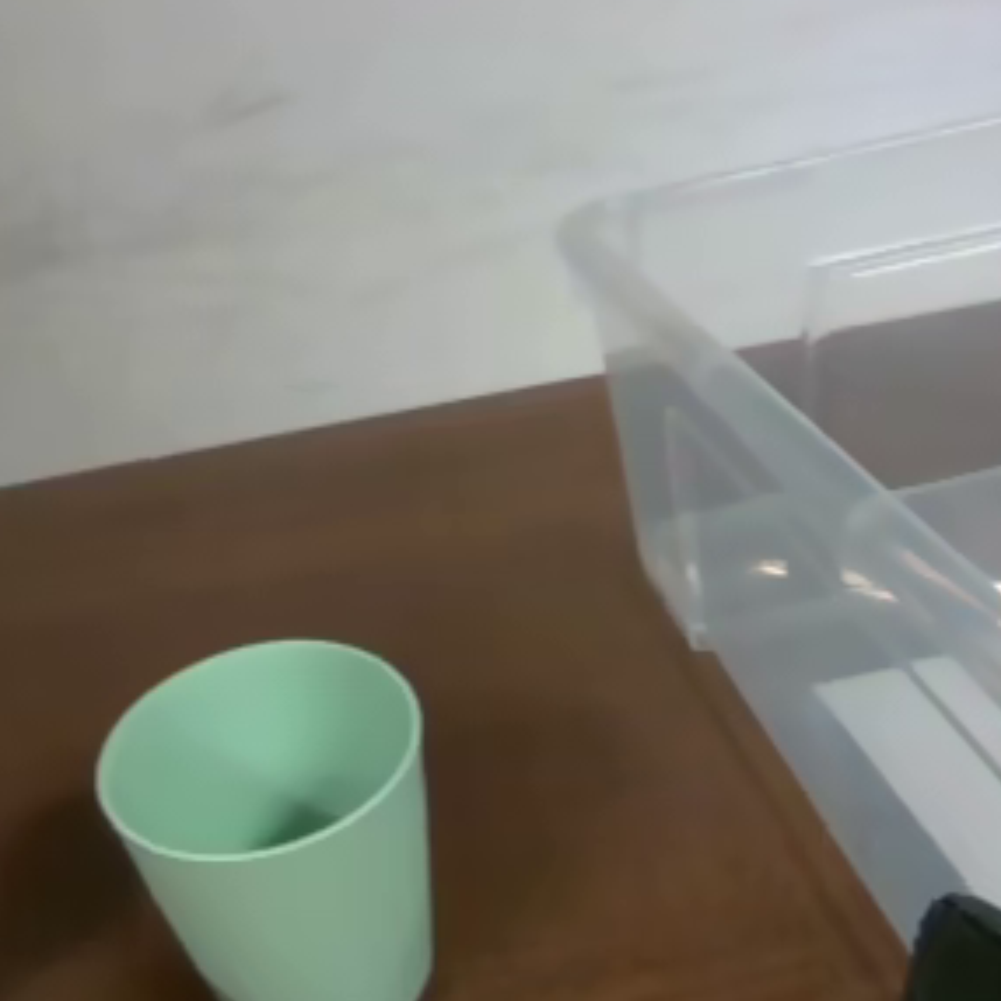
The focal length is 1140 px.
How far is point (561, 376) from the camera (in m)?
0.620
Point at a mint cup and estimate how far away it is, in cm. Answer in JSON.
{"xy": [260, 754], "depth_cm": 30.8}
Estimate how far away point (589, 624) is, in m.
0.424
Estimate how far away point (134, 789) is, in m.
0.276
